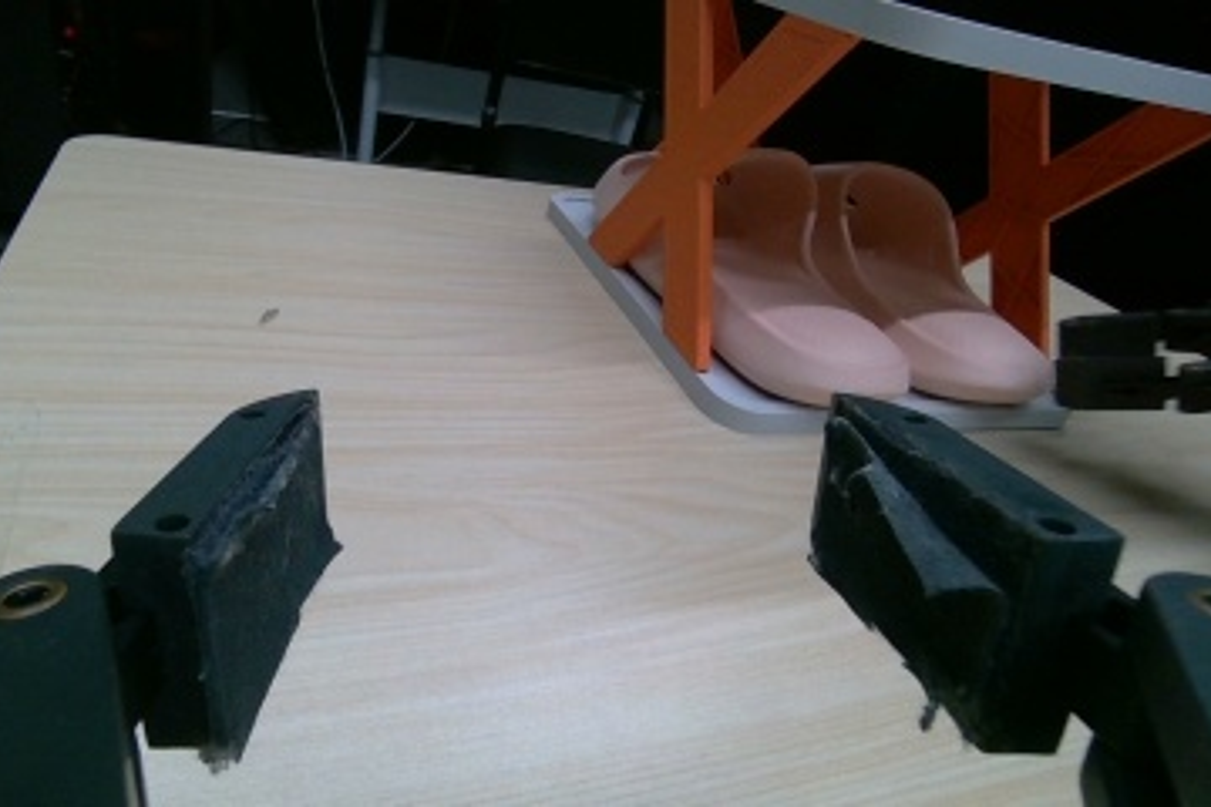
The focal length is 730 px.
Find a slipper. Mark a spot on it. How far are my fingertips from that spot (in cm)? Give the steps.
Where the fingertips would meet: at (573, 452), depth ≈ 11.4 cm
Slipper: at (886, 230), depth ≈ 42.1 cm
Ahead = object depth - fingertip depth = 42.1 - 11.4 = 30.7 cm
Right of the fingertips ≈ 20.8 cm
Down from the fingertips ≈ -10.8 cm
Straight-line distance = √(ahead² + right² + down²) = √(30.7² + 20.8² + (-10.8)²) = 38.6 cm
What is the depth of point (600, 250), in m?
0.434
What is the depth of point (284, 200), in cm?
43.4
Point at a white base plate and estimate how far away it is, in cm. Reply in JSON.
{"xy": [741, 408], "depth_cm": 32.7}
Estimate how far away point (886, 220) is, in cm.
42.0
